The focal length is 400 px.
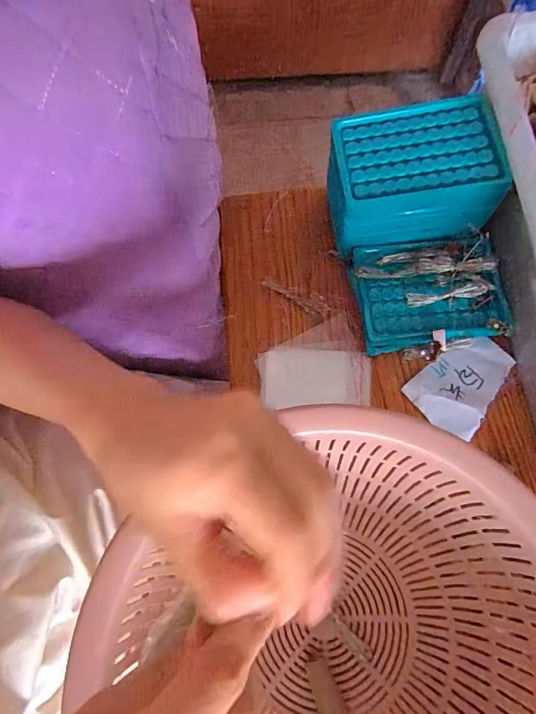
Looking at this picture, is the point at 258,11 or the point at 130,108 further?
the point at 258,11

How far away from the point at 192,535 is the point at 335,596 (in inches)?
8.91

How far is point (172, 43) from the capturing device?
0.235 m

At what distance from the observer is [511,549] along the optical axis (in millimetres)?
248

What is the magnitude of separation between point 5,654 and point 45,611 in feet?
0.097

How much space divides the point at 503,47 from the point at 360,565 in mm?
430

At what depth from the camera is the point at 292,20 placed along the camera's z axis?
1.025m

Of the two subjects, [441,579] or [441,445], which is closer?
[441,445]

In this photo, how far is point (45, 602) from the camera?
0.889 ft

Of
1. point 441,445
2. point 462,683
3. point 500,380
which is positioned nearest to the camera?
point 441,445

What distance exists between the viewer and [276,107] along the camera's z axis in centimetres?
110.2

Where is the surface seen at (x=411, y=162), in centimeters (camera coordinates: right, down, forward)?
(11.8, -16.1, 33.1)

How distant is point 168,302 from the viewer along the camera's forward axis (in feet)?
1.134

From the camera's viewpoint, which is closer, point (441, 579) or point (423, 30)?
point (441, 579)

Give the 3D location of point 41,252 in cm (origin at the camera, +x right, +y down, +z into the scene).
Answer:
(-15.9, -7.3, 28.1)

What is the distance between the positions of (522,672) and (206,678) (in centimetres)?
23.6

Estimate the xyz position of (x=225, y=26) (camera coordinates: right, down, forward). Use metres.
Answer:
(-0.111, -0.859, 1.042)

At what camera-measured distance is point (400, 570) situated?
1.033 feet

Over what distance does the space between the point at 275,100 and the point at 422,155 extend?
3.121ft

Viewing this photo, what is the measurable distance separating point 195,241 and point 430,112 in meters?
0.232

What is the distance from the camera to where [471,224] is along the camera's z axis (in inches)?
13.90

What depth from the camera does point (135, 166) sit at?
0.229 metres

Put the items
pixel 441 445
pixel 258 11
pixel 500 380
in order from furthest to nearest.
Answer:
pixel 258 11, pixel 500 380, pixel 441 445
